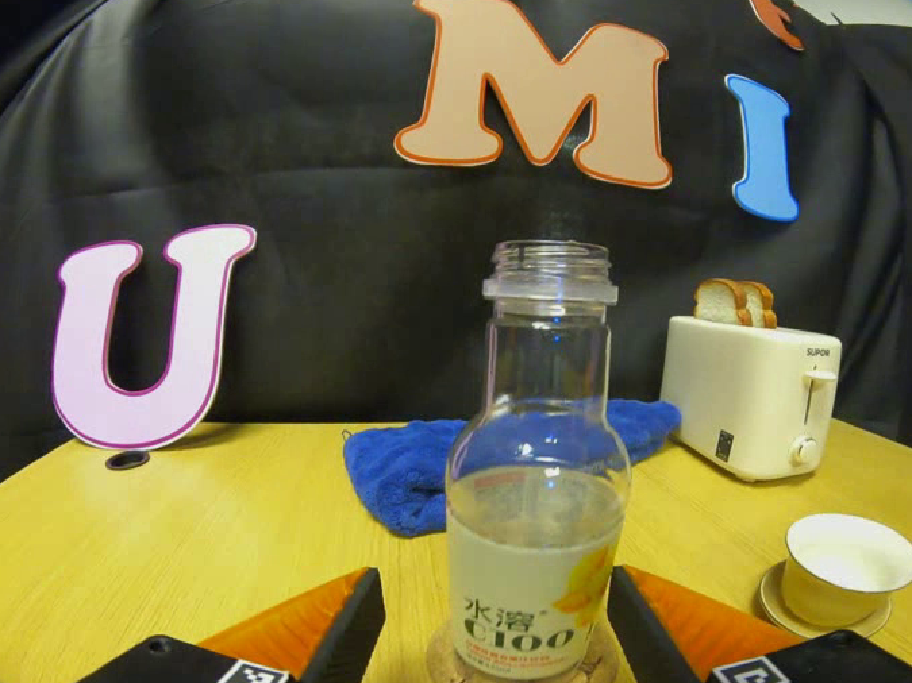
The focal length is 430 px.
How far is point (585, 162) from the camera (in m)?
0.42
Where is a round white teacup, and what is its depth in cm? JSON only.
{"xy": [828, 555], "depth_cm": 16.6}
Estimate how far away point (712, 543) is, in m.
0.25
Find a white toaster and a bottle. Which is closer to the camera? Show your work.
White toaster: pixel (750, 377), depth: about 32.8 cm
Bottle: pixel (534, 481), depth: about 10.6 cm
Depths: 10.6 < 32.8
Closer: bottle
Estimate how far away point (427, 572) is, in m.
0.23
